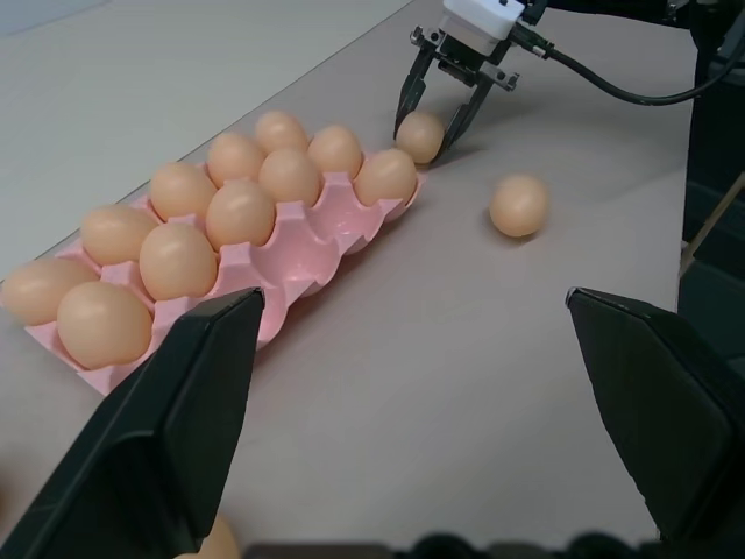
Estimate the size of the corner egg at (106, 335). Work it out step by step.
Actual span ~ 4.0 cm
Edge pixels: (97, 282), (111, 364)
Span in the image = sqrt((111 - 97)**2 + (364 - 282)**2) = 83 px
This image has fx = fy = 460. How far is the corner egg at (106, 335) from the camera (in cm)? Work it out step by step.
Distance from the camera = focal length * actual span / span in the image = 460 * 4.0 / 83 = 22.2 cm
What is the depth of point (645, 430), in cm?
7.5
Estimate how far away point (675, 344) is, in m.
0.07
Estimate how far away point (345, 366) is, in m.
0.24
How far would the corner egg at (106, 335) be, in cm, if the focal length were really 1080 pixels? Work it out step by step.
Distance from the camera = focal length * actual span / span in the image = 1080 * 4.0 / 83 = 52.0 cm
